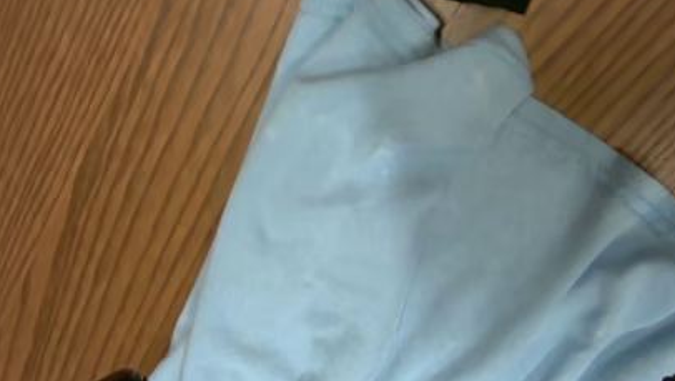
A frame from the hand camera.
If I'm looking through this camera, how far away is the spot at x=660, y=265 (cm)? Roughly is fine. I'd estimate 22 cm.
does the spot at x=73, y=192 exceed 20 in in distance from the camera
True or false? false
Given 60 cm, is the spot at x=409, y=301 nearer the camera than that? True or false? true
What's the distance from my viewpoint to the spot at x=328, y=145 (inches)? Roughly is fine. Looks like 10 in.
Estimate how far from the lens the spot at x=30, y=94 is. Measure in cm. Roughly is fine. The depth is 29 cm.
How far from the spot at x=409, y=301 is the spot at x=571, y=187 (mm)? I get 97 mm.
